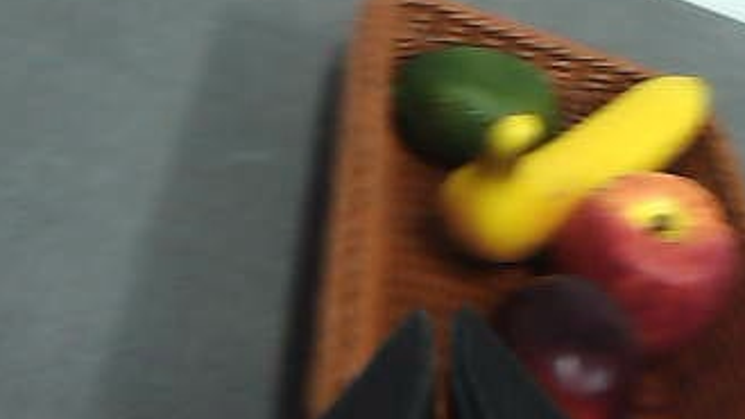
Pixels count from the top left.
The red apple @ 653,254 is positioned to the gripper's right.
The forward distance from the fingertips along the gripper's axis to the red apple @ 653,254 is 235 mm.
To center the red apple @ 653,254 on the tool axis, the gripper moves 78 mm right and 121 mm down.
